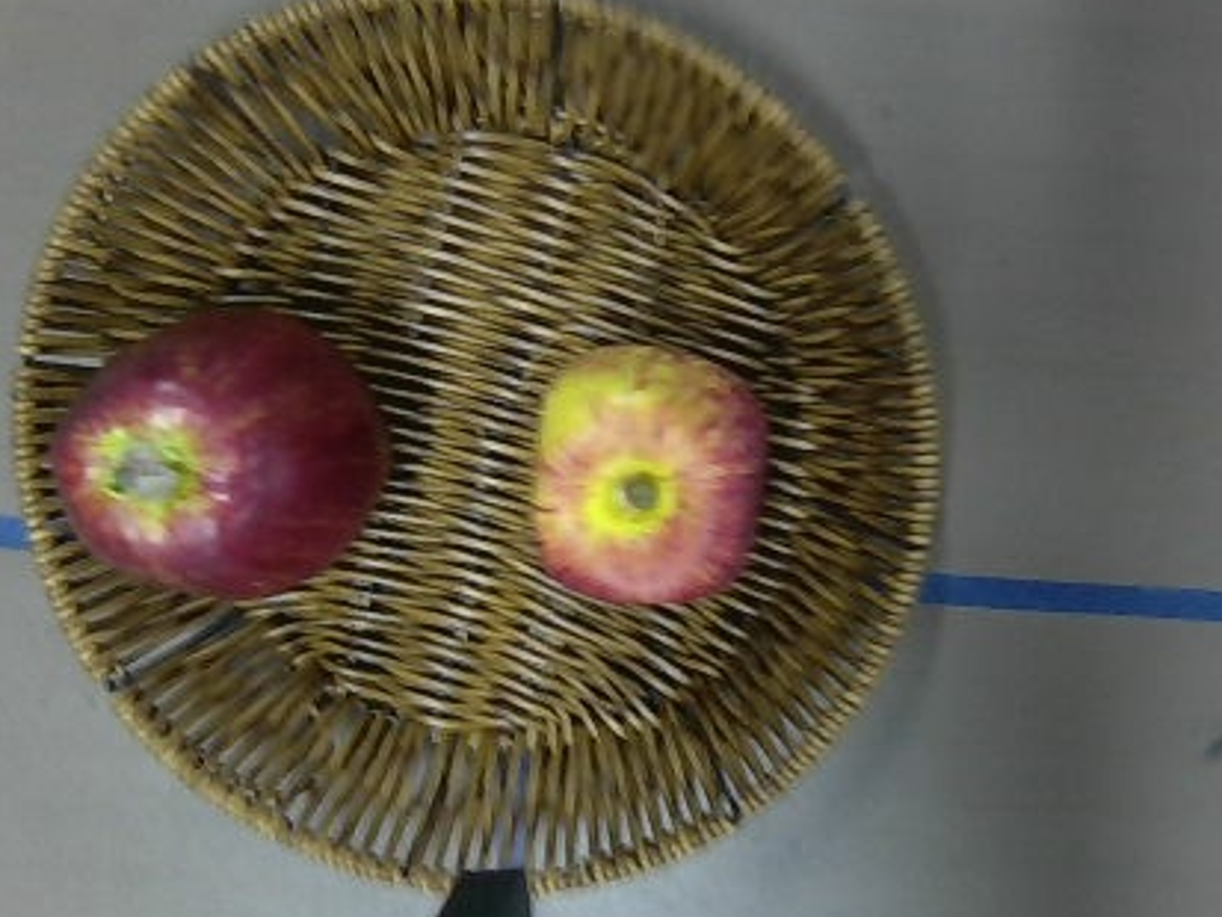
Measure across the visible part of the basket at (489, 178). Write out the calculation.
Physical span ≈ 24.7 cm
Opposite edges: (16, 433), (936, 433)
Span in the image = 936 - 16 = 920 px
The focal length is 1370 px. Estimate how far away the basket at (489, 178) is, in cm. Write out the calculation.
Distance from the camera = focal length * physical span / span in the image = 1370 * 24.7 / 920 = 36.8 cm
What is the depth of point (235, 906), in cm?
43.2
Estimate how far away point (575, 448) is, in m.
0.34
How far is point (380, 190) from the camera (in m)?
0.40
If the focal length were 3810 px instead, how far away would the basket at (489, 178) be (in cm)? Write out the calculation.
Distance from the camera = focal length * physical span / span in the image = 3810 * 24.7 / 920 = 102.3 cm
